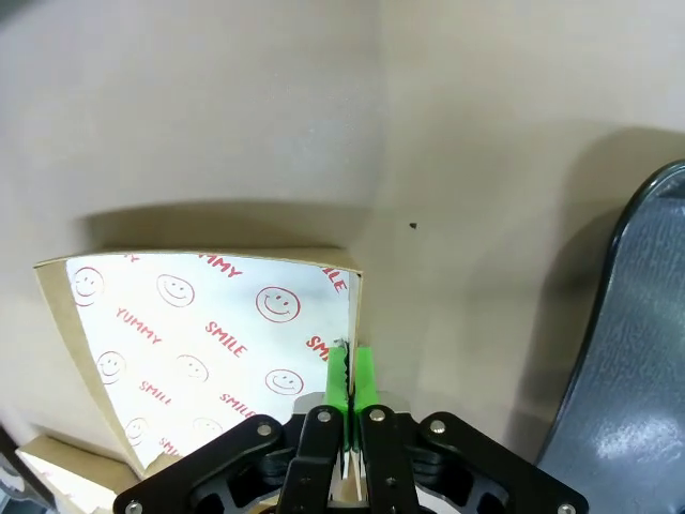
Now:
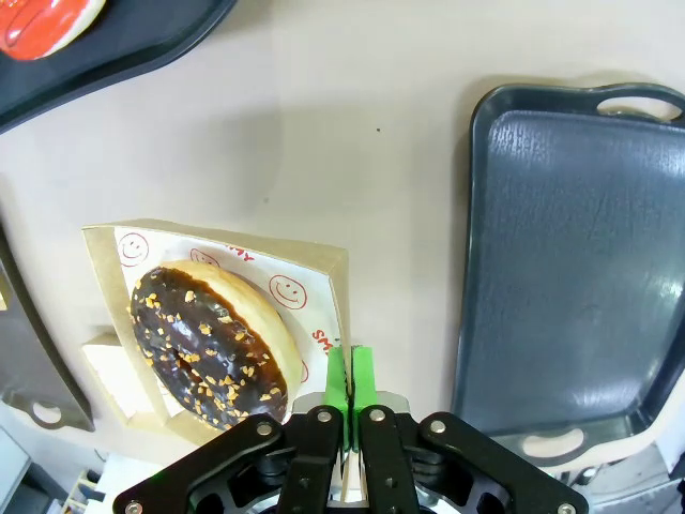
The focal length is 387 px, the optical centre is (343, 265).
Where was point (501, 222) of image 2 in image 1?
[601, 369]
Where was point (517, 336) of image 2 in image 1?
[579, 486]
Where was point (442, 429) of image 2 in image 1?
on the gripper
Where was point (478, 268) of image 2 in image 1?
[553, 429]
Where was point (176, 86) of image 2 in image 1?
[52, 130]
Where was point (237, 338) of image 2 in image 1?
out of view
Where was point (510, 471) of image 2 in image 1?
on the gripper
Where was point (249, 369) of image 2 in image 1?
out of view
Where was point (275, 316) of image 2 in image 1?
moved
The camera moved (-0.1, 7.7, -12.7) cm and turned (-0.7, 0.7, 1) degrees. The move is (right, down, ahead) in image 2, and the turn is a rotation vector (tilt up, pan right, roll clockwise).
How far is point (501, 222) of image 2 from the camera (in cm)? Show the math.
Match in image 1: (601, 369)
Lens distortion: too large to triangulate
Estimated depth ~ 27.5 cm
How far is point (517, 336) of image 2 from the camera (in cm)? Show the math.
Match in image 1: (579, 486)
Lens distortion: too large to triangulate
Estimated depth ~ 32.4 cm
